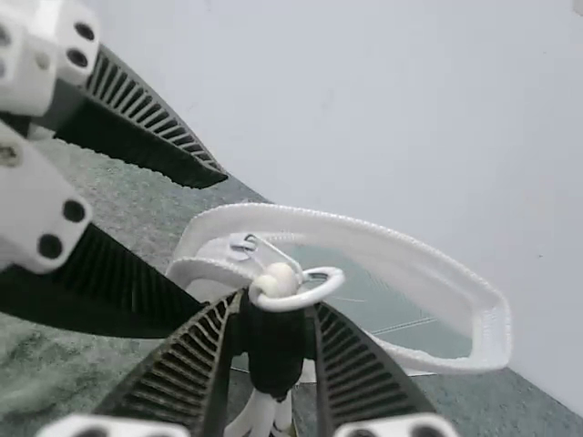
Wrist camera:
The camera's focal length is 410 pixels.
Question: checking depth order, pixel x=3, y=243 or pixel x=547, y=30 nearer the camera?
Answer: Pixel x=3, y=243

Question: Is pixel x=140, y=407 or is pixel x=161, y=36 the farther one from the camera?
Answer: Pixel x=161, y=36

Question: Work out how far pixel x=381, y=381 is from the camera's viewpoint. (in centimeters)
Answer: About 8.9 centimetres

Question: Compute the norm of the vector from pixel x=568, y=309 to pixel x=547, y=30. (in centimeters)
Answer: About 27.5 centimetres

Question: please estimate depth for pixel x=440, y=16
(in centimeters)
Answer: About 41.5 centimetres

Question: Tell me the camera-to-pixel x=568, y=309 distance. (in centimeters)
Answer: About 42.2 centimetres

